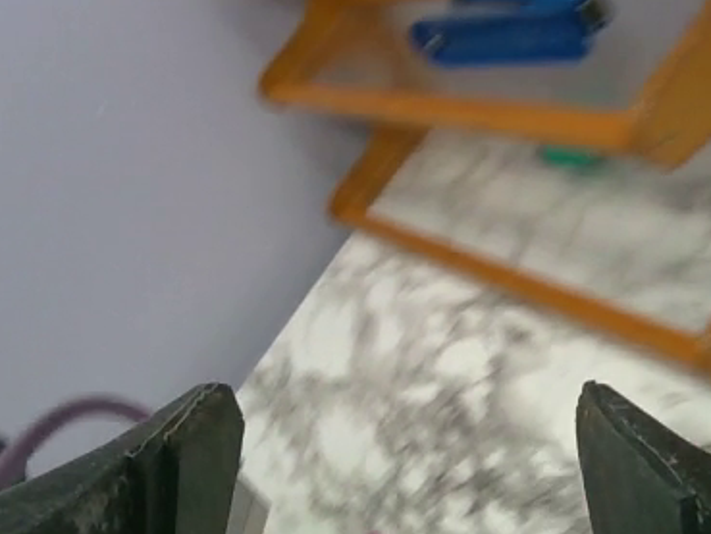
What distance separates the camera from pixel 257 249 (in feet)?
2.645

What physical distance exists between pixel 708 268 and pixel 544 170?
8.13 inches

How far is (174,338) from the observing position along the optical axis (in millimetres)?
780

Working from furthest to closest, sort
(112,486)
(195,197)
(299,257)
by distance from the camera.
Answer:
(299,257), (195,197), (112,486)

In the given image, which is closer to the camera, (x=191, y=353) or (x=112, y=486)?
(x=112, y=486)

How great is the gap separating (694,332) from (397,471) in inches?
9.06

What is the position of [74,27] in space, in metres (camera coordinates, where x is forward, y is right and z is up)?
(0.692, -0.243, 0.207)

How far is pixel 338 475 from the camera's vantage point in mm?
586

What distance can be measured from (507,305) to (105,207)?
0.391 meters

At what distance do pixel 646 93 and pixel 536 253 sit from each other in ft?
0.874

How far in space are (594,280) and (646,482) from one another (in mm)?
443

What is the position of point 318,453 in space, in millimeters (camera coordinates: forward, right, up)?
(617, -29, -153)

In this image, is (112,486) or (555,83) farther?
(555,83)

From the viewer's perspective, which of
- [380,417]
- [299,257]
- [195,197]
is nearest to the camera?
[380,417]

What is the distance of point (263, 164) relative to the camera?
2.610 feet

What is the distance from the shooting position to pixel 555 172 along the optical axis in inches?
24.45

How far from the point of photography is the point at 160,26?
0.726 metres

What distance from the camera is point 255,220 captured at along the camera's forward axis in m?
0.800

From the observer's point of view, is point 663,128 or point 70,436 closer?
point 663,128

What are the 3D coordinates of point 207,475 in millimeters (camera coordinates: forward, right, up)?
(129, -25, -35)

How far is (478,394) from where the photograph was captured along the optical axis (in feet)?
1.741

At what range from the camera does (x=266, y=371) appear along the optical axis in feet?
2.469

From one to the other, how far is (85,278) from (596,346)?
0.479 metres
